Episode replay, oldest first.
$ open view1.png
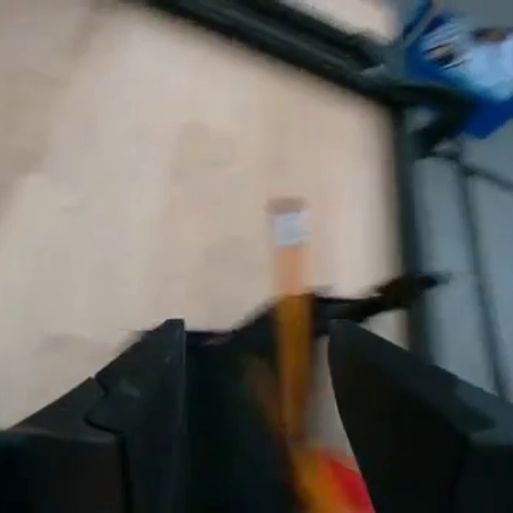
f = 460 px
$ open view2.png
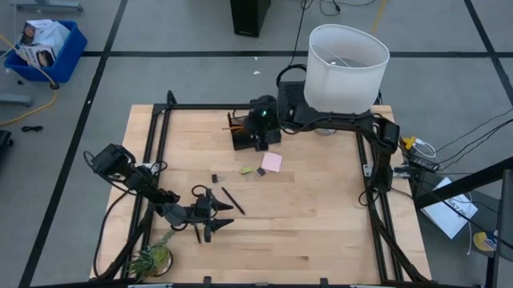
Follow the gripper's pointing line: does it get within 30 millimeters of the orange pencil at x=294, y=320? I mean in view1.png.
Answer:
No.
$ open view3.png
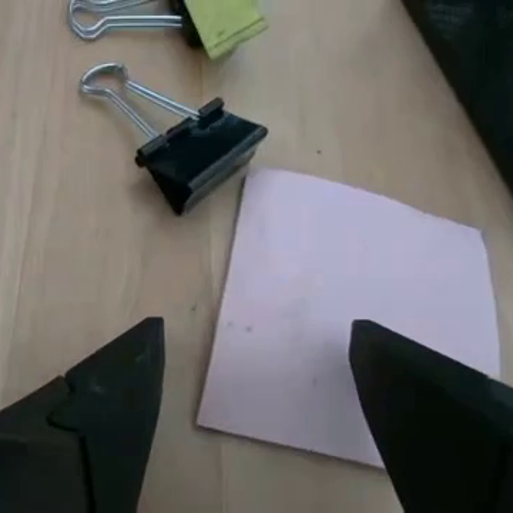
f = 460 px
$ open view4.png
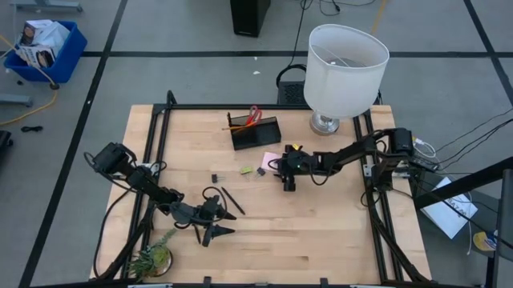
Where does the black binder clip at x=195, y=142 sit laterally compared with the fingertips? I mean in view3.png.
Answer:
That's 15 millimeters left.
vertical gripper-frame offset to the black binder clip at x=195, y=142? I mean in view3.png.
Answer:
Roughly 42 millimeters up.
